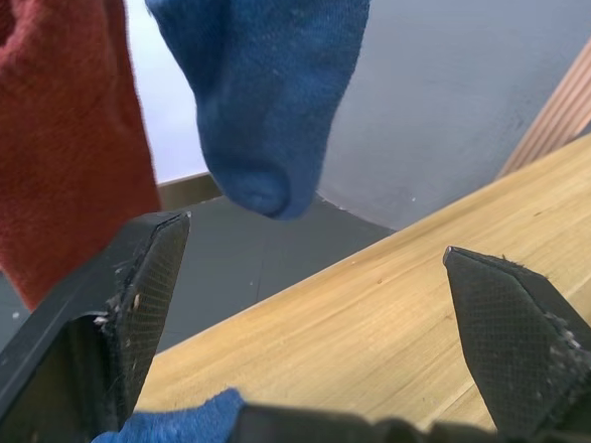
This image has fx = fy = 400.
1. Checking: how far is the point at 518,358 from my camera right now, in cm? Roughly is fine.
8
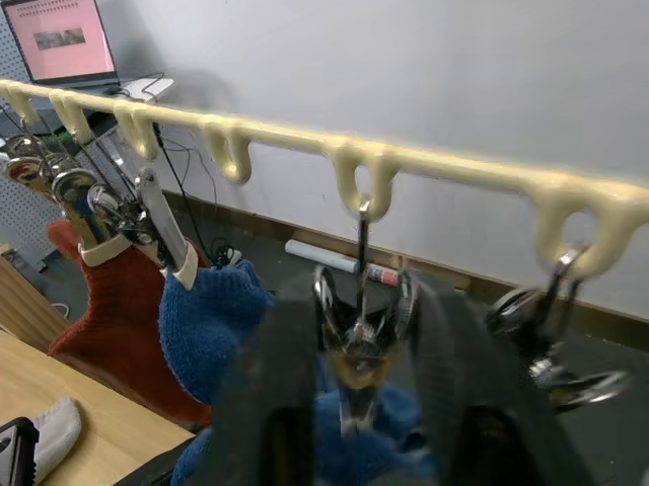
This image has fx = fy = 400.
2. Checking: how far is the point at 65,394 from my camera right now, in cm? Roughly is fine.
39
